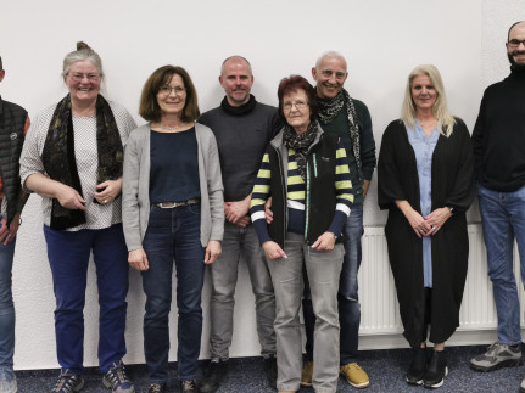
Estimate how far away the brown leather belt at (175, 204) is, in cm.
210.0
